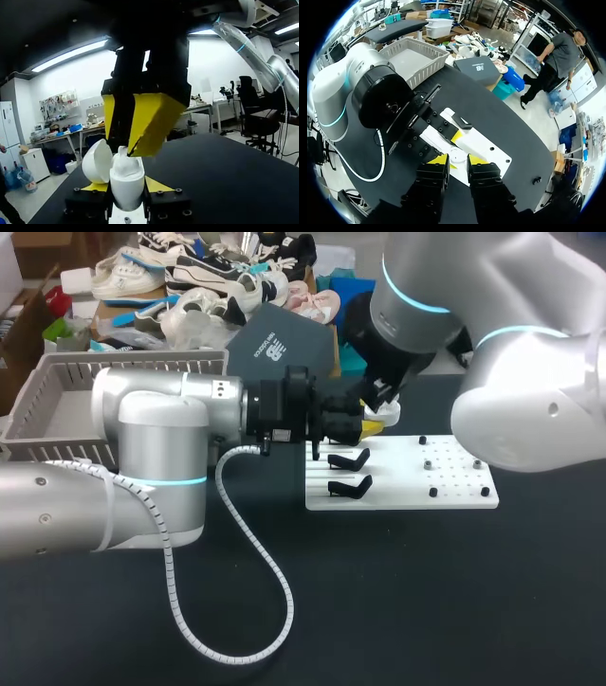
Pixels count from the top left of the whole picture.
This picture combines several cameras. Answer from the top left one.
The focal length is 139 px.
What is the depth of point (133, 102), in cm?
9.6
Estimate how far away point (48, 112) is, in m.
3.204
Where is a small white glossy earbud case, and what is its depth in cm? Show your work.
Position in the image: (127, 183)
Edge pixels: (109, 178), (144, 178)
Size in pixels = 144 - 109 = 35 px
Physical size ≈ 2.2 cm
Distance from the camera = focal length · physical size / size in pixels = 139 · 2.2 / 35 = 8.7 cm
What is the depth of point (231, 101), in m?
2.434
